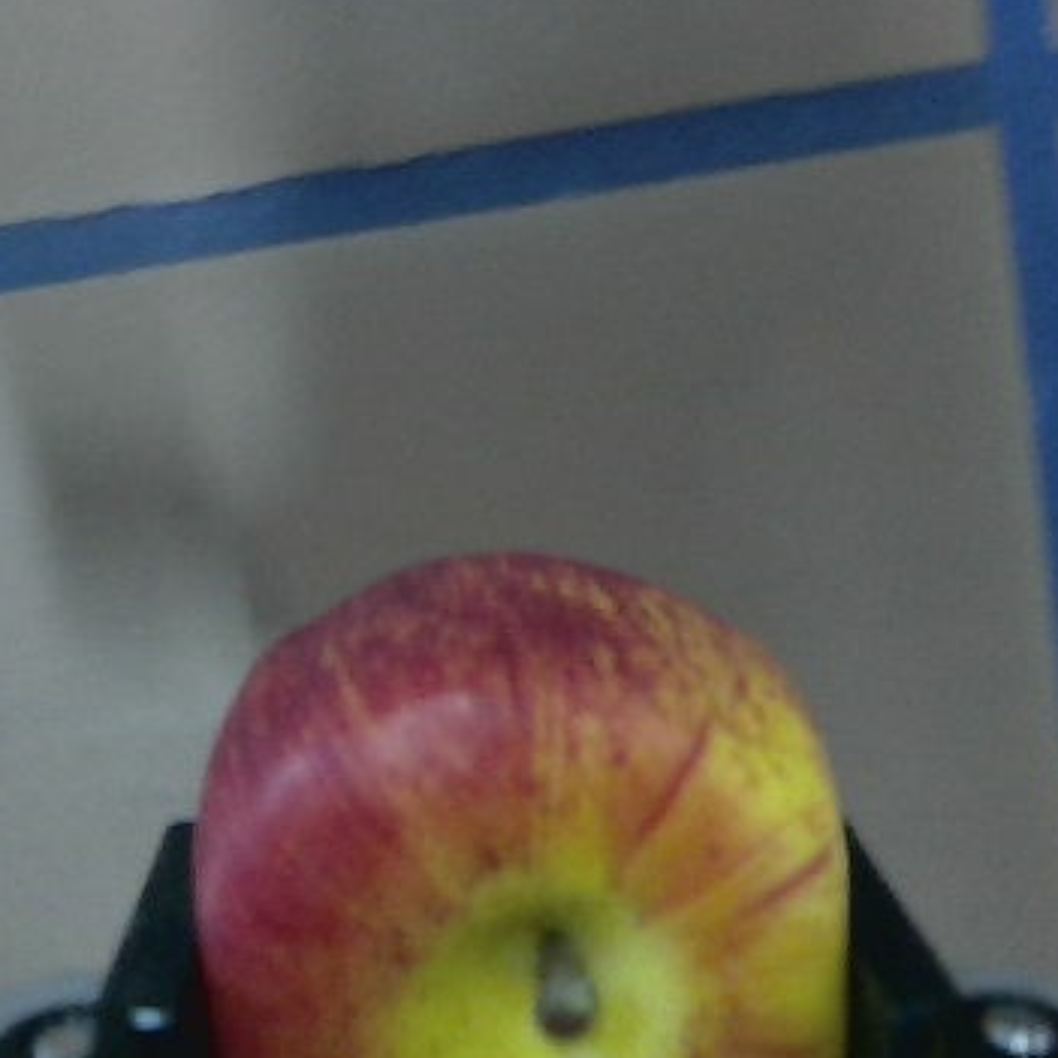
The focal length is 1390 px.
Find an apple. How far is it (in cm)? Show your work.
Pixel: (516, 836)
Edges: (200, 822), (839, 822)
Size in pixels = 839 − 200 = 639 px
Real size ≈ 6.1 cm
Distance from the camera = focal length × real size ÷ size in pixels = 1390 × 6.1 ÷ 639 = 13.3 cm
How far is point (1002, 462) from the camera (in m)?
0.21
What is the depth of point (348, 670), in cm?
13.5
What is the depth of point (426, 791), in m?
0.13
